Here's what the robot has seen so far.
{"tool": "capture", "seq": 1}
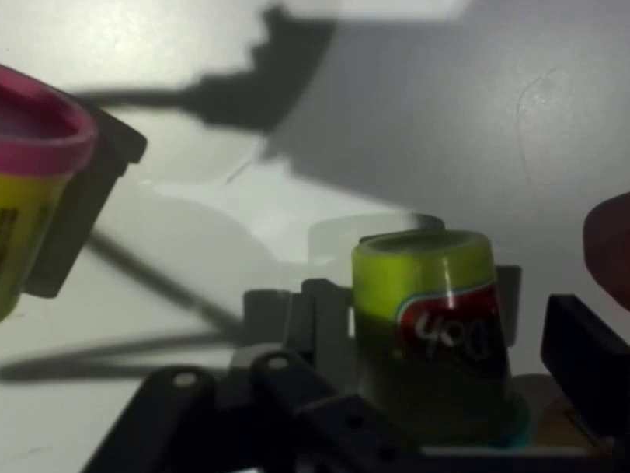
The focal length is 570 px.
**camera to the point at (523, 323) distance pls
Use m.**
Approx. 0.18 m.

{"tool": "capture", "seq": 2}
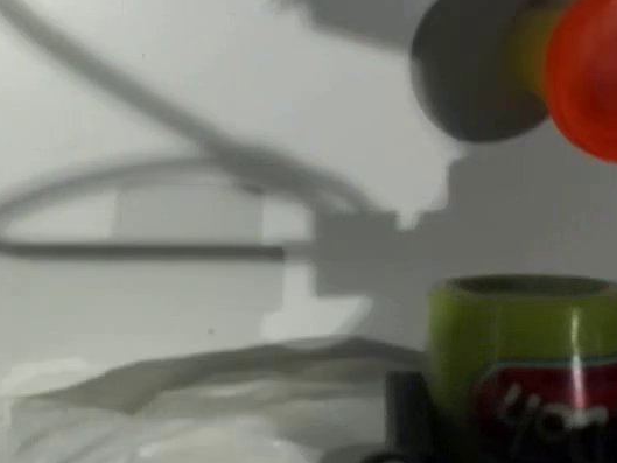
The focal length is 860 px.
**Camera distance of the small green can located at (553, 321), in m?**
Approx. 0.14 m.

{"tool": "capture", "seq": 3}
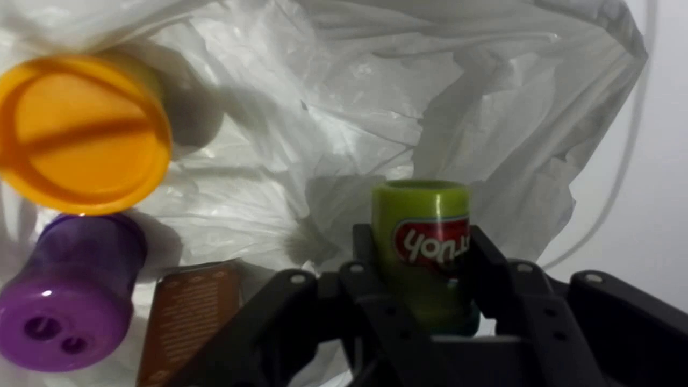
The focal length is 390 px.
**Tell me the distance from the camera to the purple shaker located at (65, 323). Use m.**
Approx. 0.14 m.

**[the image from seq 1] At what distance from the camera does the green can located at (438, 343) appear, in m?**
Approx. 0.14 m.

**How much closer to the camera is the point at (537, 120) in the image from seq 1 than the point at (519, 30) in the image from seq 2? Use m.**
0.09 m.

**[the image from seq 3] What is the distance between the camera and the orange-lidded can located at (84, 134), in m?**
Approx. 0.12 m.

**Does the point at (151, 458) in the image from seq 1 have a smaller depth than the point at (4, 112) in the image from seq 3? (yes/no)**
Yes.

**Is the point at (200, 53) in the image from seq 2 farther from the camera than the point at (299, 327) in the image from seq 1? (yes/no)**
Yes.

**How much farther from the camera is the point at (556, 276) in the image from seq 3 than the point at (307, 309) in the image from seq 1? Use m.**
0.17 m.

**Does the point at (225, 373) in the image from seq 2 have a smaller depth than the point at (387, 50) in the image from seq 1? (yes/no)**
No.

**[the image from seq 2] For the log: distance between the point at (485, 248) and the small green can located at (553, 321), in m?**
Approx. 0.15 m.

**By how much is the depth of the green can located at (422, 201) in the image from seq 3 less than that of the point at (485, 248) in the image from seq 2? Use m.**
0.14 m.

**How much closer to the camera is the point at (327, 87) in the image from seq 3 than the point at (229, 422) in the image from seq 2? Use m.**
0.07 m.

